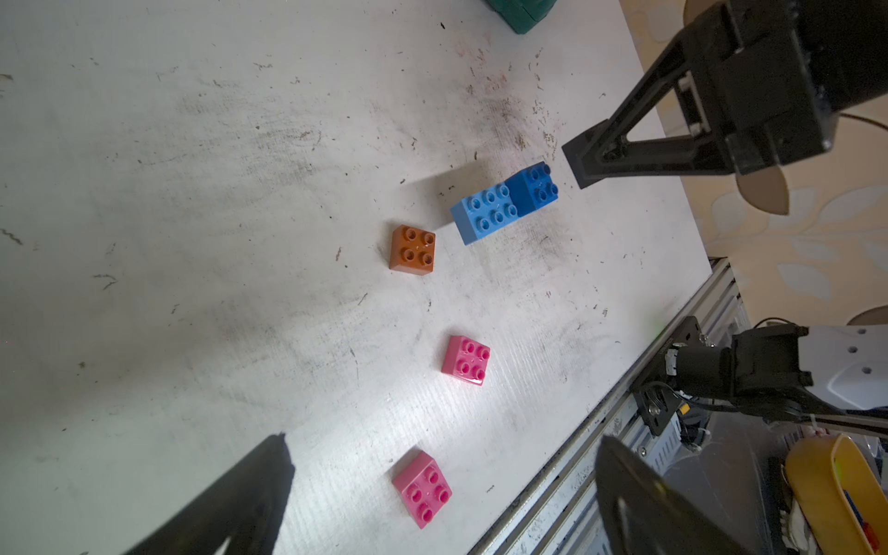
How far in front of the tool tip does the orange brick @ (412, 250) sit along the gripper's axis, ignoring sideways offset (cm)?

16.3 centimetres

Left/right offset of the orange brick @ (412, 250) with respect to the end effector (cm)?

2.3 centimetres to the left

